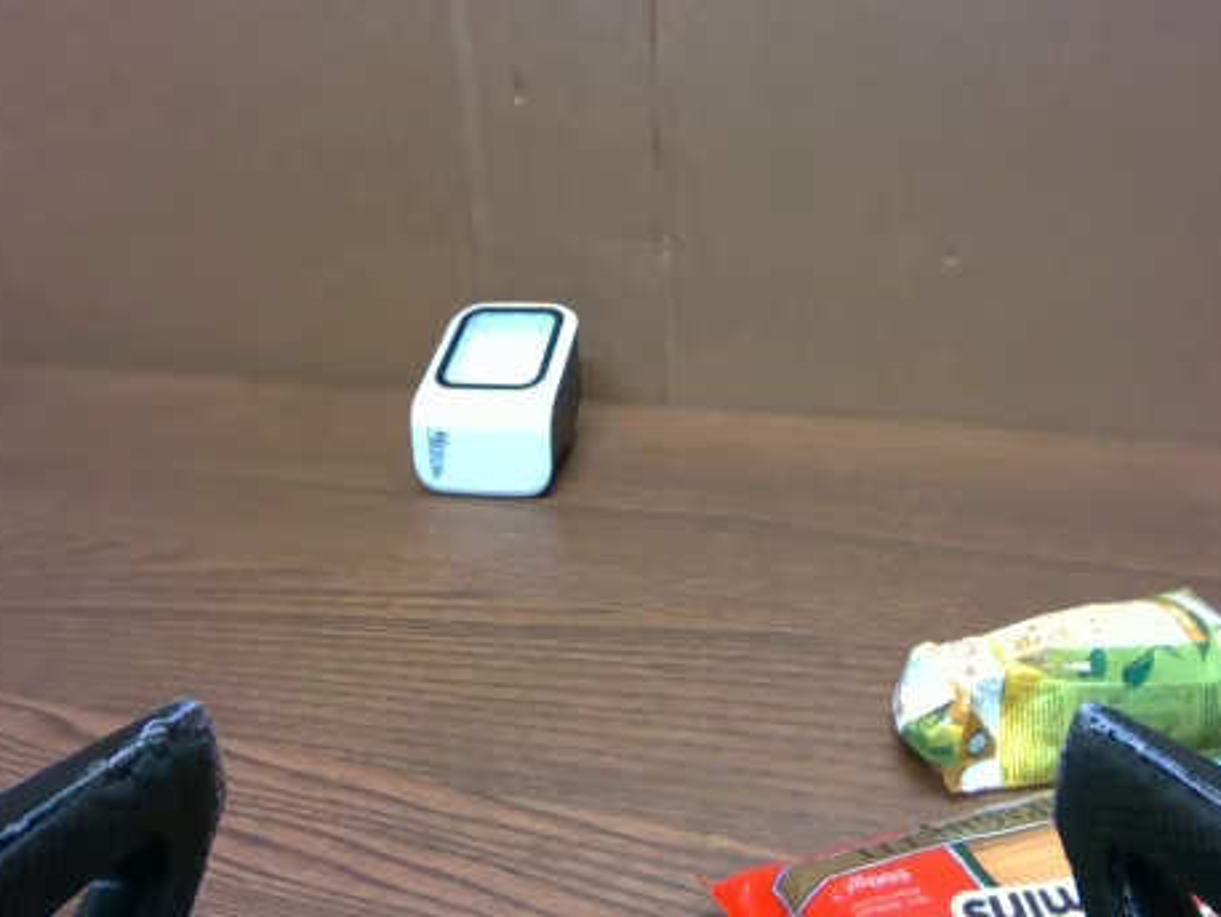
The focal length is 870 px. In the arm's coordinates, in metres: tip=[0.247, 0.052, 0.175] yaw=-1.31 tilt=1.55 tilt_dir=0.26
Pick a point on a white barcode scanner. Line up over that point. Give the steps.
White barcode scanner: pixel (497, 398)
Spot straight below the gripper: below the image
Offset right in the image ≈ -0.089 m
Offset up in the image ≈ 0.410 m
Image right, in the arm's axes = (cos(yaw), sin(yaw)) = (cos(-1.31), sin(-1.31)) = (0.258, -0.966)
Image up, in the arm's axes = (-sin(yaw), cos(yaw)) = (0.966, 0.258)
Move = offset right × image right + offset up × image up = -0.089 × (0.258, -0.966) + 0.410 × (0.966, 0.258) = (0.373, 0.192) m
New position = tip + move = (0.247, 0.052) + (0.373, 0.192) = (0.620, 0.244) m
Distance to move = √(0.373² + 0.192²) = 0.420 m
Lined up to begin with (within 0.02 m)? 0.420 ≥ 0.02, so no
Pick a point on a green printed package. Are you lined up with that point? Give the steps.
Green printed package: pixel (1155, 659)
Spot straight below the gripper: below the image
Offset right in the image ≈ 0.182 m
Offset up in the image ≈ 0.175 m
Image right, in the arm's axes = (cos(yaw), sin(yaw)) = (cos(-1.31), sin(-1.31)) = (0.258, -0.966)
Image up, in the arm's axes = (-sin(yaw), cos(yaw)) = (0.966, 0.258)
Move = offset right × image right + offset up × image up = 0.182 × (0.258, -0.966) + 0.175 × (0.966, 0.258) = (0.216, -0.131) m
New position = tip + move = (0.247, 0.052) + (0.216, -0.131) = (0.463, -0.079) m
Distance to move = √(0.216² + (-0.131)²) = 0.253 m
Lined up (within 0.02 m)? 0.253 ≥ 0.02, so no
